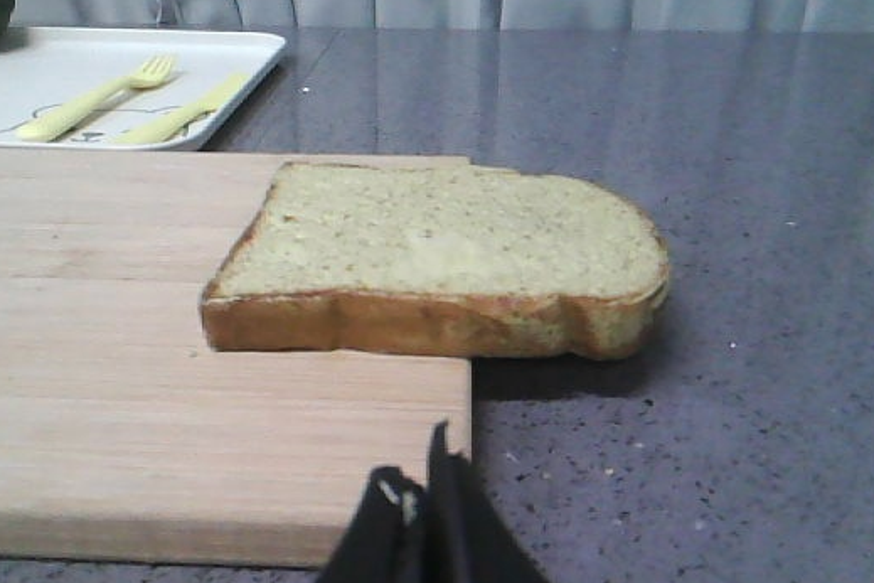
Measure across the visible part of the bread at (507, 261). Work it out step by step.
True size ~ 14.1 cm
Opposite edges: (231, 252), (670, 267)
Size in pixels = sqrt((670 - 231)**2 + (267 - 252)**2) = 439 px
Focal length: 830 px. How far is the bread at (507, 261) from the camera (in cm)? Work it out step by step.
Depth = focal length * true size / size in pixels = 830 * 14.1 / 439 = 26.7 cm
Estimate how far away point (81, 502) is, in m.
0.20
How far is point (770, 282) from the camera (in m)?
0.32
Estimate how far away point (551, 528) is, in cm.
20.8
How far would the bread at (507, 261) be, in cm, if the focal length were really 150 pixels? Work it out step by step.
Depth = focal length * true size / size in pixels = 150 * 14.1 / 439 = 4.8 cm
